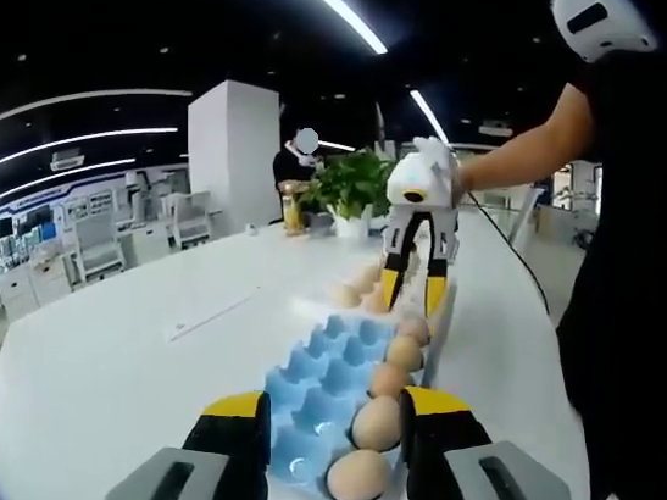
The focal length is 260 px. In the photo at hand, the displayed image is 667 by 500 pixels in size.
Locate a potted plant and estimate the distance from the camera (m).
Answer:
(353,179), 0.827 m

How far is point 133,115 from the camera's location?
285.0 centimetres

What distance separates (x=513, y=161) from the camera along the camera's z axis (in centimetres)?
28.6

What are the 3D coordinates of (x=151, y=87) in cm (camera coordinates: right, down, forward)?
(-250.6, -236.4, 239.9)

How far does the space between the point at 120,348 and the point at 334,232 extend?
2.887 ft

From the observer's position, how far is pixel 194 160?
309.6 cm

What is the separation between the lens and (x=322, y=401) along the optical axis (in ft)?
0.660

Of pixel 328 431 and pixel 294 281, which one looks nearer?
pixel 328 431

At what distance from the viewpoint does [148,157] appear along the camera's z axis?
13.914ft

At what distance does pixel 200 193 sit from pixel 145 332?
8.572ft

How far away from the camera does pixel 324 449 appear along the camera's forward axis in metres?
0.148

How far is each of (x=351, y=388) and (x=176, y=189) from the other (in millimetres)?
5875

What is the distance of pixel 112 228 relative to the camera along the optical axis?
1.714 meters

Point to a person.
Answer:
(295, 157)

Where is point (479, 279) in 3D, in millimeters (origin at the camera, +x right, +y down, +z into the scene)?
(341, 63, 530)

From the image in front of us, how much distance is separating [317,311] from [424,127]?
16.342ft

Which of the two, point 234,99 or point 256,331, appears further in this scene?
point 234,99

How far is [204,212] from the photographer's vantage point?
2616 millimetres

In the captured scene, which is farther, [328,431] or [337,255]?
[337,255]
